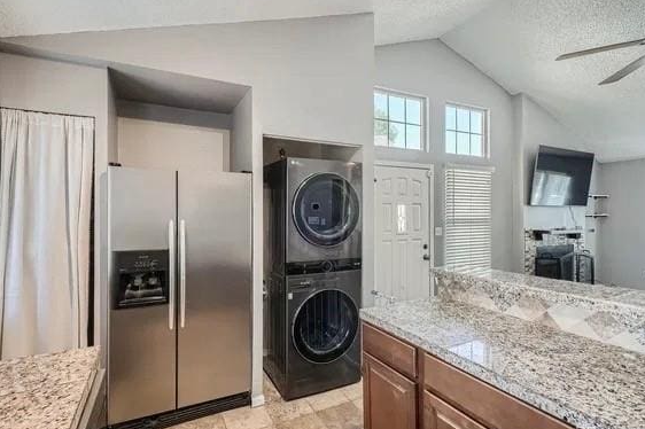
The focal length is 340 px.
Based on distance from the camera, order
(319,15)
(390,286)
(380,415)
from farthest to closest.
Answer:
1. (390,286)
2. (319,15)
3. (380,415)

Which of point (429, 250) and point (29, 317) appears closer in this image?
point (29, 317)

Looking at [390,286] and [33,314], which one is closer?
[33,314]

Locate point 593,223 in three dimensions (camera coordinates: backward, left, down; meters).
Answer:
(-6.56, -5.26, 0.17)

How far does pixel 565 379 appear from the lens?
1051mm

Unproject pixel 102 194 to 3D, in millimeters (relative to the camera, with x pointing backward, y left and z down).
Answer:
(-2235, 1451, -132)

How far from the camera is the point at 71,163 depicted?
2183 mm

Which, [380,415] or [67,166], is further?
[67,166]

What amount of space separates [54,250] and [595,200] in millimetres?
8303

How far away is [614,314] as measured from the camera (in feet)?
4.43

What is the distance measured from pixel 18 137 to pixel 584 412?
2.93 m

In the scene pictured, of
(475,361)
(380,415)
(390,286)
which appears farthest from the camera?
(390,286)

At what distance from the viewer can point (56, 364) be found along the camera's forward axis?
123cm

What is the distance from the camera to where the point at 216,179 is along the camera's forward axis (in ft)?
7.92

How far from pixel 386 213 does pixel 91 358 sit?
3.30 metres

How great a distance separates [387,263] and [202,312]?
7.74 feet

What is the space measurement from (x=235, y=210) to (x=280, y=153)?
0.81 meters

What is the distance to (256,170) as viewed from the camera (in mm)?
2609

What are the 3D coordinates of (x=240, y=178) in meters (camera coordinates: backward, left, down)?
(-2.49, 0.60, -0.26)

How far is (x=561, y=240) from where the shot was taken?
5.56 meters

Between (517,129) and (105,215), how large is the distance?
219 inches

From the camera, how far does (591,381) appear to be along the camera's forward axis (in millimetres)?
1038

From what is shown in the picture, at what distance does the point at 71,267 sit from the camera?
216cm
